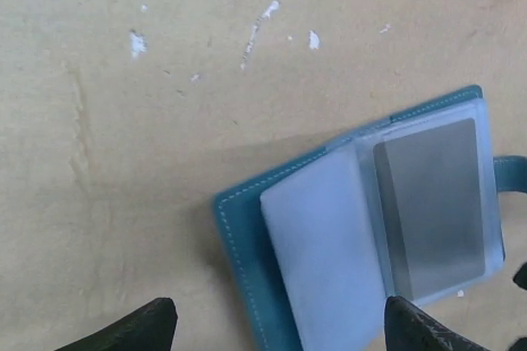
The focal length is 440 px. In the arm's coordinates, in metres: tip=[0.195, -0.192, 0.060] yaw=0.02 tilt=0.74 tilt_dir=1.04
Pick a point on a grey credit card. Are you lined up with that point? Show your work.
Grey credit card: at (428, 186)
Going straight down, the gripper lands at: (246, 279)
Offset right in the image ≈ 0.094 m
Offset up in the image ≈ 0.032 m
Image right, in the arm's axes = (cos(yaw), sin(yaw)) = (cos(0.02), sin(0.02)) = (1.000, 0.020)
Image up, in the arm's axes = (-sin(yaw), cos(yaw)) = (-0.020, 1.000)
Move = offset right * image right + offset up * image up = 0.094 * (1.000, 0.020) + 0.032 * (-0.020, 1.000) = (0.093, 0.034) m
Goal = tip + move = (0.195, -0.192) + (0.093, 0.034) = (0.288, -0.158) m
Distance to move = sqrt(0.093^2 + 0.034^2) = 0.099 m
Lined up (within 0.02 m)? 0.099 >= 0.02, so no
